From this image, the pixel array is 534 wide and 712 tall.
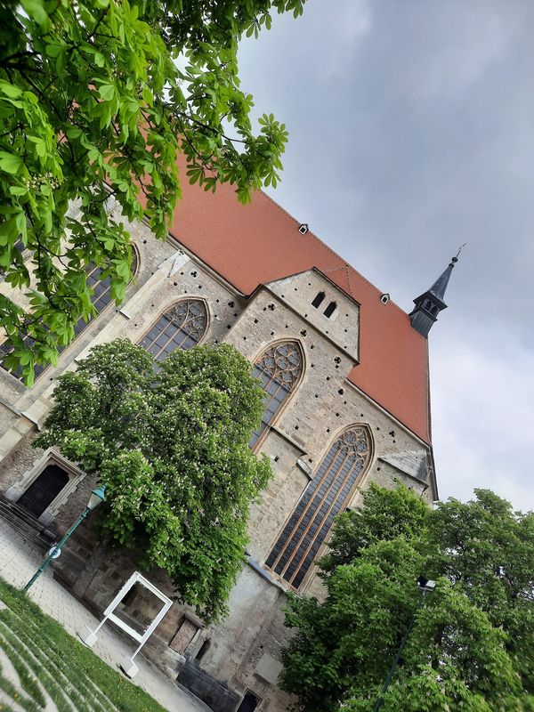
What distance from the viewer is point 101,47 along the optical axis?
2795mm

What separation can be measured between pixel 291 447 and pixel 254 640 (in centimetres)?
621

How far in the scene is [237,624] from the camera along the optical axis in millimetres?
14133

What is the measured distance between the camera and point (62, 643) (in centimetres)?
637

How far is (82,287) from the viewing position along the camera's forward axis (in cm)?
373

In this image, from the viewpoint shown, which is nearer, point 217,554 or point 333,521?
point 217,554

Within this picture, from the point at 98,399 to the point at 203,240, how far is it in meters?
9.73

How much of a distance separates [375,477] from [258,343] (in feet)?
26.2

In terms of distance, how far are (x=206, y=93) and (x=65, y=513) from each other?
45.0 feet

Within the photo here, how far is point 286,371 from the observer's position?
1844cm

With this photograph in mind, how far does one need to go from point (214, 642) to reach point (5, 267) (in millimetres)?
14260

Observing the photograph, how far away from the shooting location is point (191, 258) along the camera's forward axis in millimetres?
18766

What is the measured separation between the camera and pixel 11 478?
13891 mm

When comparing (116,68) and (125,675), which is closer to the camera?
(116,68)

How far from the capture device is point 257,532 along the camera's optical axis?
50.4ft

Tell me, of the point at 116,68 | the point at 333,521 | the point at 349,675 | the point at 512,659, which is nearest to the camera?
the point at 116,68

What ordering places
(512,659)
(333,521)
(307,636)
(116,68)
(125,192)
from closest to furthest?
(116,68) → (125,192) → (512,659) → (307,636) → (333,521)

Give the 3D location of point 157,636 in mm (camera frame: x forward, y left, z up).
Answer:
(12828, 3100, -7984)

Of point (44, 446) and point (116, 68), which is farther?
point (44, 446)

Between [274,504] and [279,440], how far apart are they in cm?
222

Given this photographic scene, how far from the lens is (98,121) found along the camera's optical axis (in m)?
3.37

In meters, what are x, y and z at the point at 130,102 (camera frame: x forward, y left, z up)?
(2.93, 0.89, 1.64)

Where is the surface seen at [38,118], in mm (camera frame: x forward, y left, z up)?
(2611, 1321, 1373)
